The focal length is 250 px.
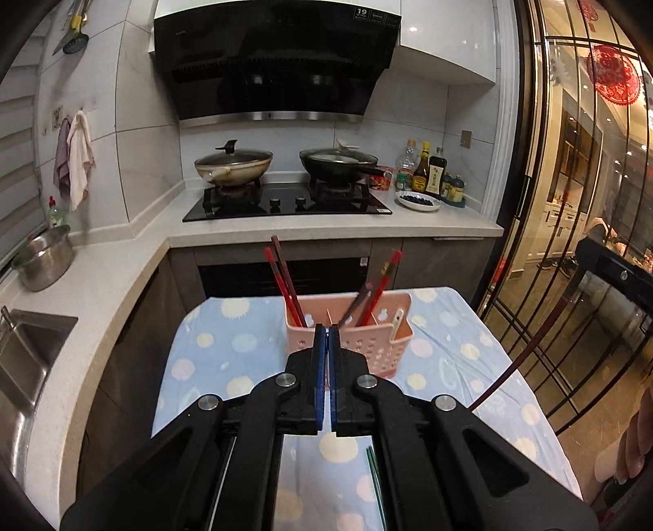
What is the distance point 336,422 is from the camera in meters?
0.065

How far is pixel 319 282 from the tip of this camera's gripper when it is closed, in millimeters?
758

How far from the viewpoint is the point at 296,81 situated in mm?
851

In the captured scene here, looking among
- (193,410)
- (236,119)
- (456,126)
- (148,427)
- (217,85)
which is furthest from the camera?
(456,126)

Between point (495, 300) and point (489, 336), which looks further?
point (495, 300)

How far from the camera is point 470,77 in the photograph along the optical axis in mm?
769

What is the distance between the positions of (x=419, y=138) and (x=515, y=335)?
45.40 inches

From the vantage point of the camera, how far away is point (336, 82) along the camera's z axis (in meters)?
0.872

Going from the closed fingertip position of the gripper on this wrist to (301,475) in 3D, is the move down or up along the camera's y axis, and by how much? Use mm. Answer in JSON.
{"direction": "down", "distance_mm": 241}

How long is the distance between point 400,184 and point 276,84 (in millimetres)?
763

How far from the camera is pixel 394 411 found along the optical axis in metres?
0.063

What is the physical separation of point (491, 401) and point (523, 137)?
104.4 centimetres

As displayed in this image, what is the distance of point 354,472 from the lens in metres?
0.250

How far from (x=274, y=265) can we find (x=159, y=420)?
31.3 centimetres

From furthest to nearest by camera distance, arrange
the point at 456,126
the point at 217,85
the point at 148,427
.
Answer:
1. the point at 456,126
2. the point at 217,85
3. the point at 148,427

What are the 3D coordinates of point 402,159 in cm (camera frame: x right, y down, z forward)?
(40.6, -56.7, 122.4)

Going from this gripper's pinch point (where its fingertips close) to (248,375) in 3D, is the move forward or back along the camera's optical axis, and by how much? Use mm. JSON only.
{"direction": "forward", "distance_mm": 246}

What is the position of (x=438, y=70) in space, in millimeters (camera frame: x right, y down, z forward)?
(521, -907, 821)

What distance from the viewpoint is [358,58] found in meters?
0.691

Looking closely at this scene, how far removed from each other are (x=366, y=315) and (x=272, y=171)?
41.04 inches

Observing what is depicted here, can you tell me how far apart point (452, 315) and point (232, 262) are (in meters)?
0.660

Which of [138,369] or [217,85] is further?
[217,85]

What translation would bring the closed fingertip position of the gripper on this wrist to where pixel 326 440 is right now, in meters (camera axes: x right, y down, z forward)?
(0.000, 0.214, 0.162)

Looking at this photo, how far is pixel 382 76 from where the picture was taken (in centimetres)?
100.6

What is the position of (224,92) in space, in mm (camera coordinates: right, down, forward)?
(-440, -738, 823)

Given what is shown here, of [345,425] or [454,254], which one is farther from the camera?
[454,254]

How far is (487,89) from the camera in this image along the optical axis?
31.04 inches
